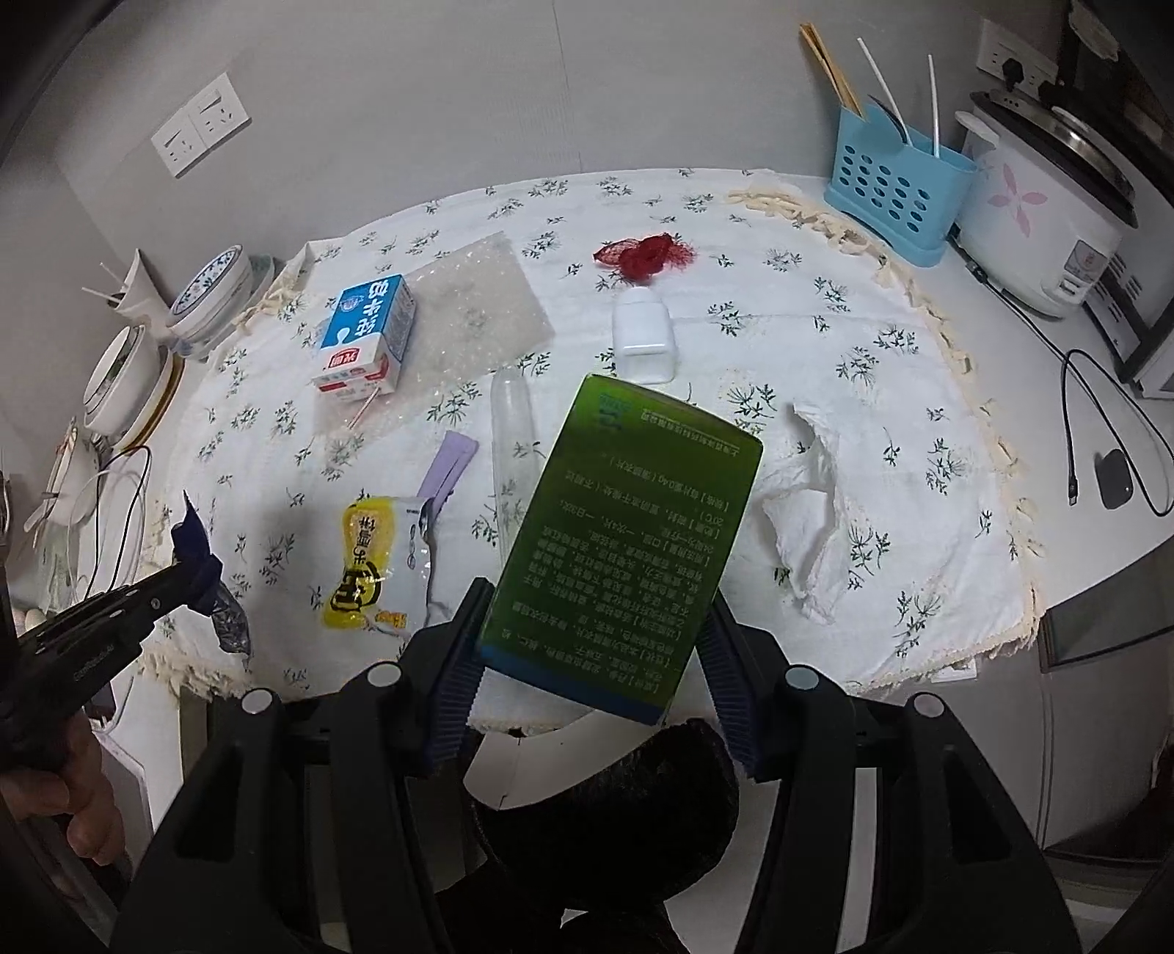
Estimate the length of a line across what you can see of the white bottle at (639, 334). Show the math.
True size: about 4.0 cm
Edges: (612, 336), (672, 333)
Size in the image = sqrt((672 - 612)^2 + (336 - 333)^2) = 60 px
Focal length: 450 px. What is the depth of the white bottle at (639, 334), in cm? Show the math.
Distance from the camera = focal length * true size / size in the image = 450 * 4.0 / 60 = 30.0 cm
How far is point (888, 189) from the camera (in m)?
0.328
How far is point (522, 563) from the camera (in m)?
0.096
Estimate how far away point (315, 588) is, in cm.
27.8
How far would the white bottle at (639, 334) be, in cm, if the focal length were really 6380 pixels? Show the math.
Distance from the camera = focal length * true size / size in the image = 6380 * 4.0 / 60 = 425.3 cm
